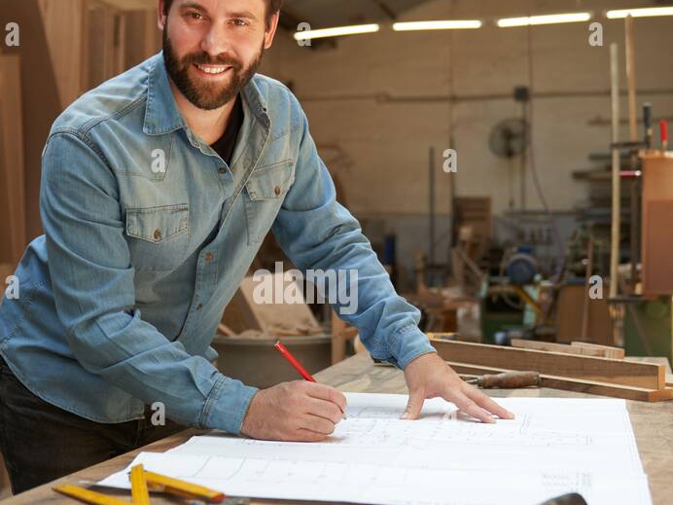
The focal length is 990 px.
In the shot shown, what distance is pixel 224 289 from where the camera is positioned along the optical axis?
5.64 feet

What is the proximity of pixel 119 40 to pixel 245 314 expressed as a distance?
2677 mm

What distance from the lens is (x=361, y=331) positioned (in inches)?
71.1

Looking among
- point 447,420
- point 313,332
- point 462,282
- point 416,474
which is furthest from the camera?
point 462,282

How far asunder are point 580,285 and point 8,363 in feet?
20.2

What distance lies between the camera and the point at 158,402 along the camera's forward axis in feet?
4.58

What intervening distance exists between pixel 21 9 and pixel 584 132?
490 inches

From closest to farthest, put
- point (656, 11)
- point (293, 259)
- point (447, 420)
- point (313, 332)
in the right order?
point (447, 420) → point (293, 259) → point (313, 332) → point (656, 11)

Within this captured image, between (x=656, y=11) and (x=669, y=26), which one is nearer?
(x=656, y=11)

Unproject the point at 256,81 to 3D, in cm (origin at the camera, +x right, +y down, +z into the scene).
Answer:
(-14, -29, 171)

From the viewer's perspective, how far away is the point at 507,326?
8.13m

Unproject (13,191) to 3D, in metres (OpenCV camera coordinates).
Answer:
(-1.95, -0.37, 5.95)

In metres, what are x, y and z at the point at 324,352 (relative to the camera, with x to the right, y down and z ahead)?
(-0.06, 0.50, 4.91)

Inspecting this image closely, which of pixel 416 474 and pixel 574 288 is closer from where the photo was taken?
pixel 416 474

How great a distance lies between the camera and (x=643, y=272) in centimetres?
437

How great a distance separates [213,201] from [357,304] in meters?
0.36

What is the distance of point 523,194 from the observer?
682 inches

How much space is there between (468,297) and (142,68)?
1062cm

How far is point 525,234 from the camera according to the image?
16.9 meters

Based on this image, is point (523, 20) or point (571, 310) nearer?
point (571, 310)

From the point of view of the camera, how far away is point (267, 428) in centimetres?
137

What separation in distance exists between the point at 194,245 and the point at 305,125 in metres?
0.38

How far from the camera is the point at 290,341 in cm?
479
